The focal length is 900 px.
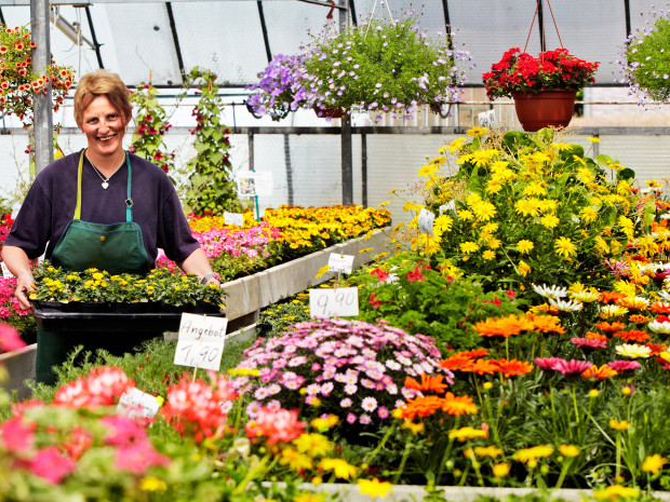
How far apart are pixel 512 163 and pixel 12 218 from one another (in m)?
3.24

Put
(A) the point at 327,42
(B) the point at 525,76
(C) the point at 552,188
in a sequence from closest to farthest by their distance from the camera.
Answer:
(C) the point at 552,188 → (B) the point at 525,76 → (A) the point at 327,42

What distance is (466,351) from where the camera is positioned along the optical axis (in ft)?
7.82

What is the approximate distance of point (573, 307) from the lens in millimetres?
2735

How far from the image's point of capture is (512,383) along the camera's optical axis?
2.18m

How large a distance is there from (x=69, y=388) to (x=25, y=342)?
268 centimetres

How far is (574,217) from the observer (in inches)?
136

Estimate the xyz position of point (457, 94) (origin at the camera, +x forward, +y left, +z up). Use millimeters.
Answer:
(7074, -957, 1226)

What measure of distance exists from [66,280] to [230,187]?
410cm

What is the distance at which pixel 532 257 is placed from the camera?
11.1 feet

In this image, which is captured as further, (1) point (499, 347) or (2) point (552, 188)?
(2) point (552, 188)

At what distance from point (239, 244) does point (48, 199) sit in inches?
81.4

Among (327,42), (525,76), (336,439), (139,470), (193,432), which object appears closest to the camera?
(139,470)

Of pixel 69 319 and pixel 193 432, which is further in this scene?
pixel 69 319

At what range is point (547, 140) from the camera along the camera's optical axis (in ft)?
13.6

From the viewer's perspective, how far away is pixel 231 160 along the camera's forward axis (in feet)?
26.3

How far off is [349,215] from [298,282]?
1.37 meters

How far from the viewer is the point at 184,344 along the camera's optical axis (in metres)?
2.28

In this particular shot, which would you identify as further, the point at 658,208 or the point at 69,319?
the point at 658,208

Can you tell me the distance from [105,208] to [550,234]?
64.4 inches

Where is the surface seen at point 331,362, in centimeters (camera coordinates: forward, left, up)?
(211, 1, -26)

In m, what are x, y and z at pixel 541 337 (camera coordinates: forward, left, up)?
(2.85, -0.65, -0.27)

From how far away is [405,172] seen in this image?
7851 mm
